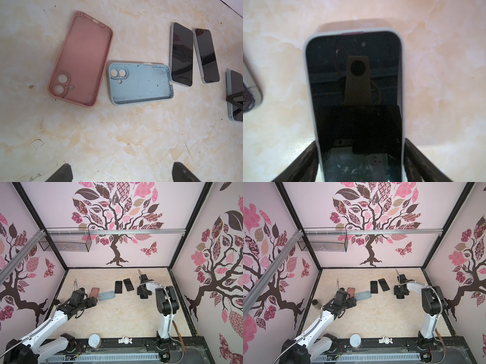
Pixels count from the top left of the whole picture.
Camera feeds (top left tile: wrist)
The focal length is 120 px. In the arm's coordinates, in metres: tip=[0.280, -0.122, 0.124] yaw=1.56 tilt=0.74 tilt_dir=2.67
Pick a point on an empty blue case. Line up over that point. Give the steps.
Empty blue case: pixel (141, 85)
Going straight down, the gripper lands at: (93, 148)
Error right in the picture ≈ 0.092 m
Error up in the picture ≈ 0.110 m
Picture right, in the arm's axes = (cos(yaw), sin(yaw)) = (cos(1.56), sin(1.56)) = (0.011, 1.000)
Picture up, in the arm's axes = (-sin(yaw), cos(yaw)) = (-1.000, 0.011)
Move = error right × picture right + error up × picture up = 0.092 × (0.011, 1.000) + 0.110 × (-1.000, 0.011) = (-0.109, 0.093) m
New position = tip + move = (0.280, -0.122) + (-0.109, 0.093) = (0.171, -0.029) m
Length of the move = √((-0.109)² + 0.093²) = 0.143 m
Lined up already (within 0.02 m)? 0.143 ≥ 0.02, so no
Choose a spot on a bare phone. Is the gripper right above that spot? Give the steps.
Bare phone: pixel (181, 54)
Going straight down, the gripper lands at: (93, 148)
Error right in the picture ≈ 0.204 m
Error up in the picture ≈ 0.197 m
Picture right, in the arm's axes = (cos(yaw), sin(yaw)) = (cos(1.56), sin(1.56)) = (0.011, 1.000)
Picture up, in the arm's axes = (-sin(yaw), cos(yaw)) = (-1.000, 0.011)
Move = error right × picture right + error up × picture up = 0.204 × (0.011, 1.000) + 0.197 × (-1.000, 0.011) = (-0.195, 0.206) m
New position = tip + move = (0.280, -0.122) + (-0.195, 0.206) = (0.085, 0.084) m
Length of the move = √((-0.195)² + 0.206²) = 0.284 m
Lined up (within 0.02 m)? 0.284 ≥ 0.02, so no
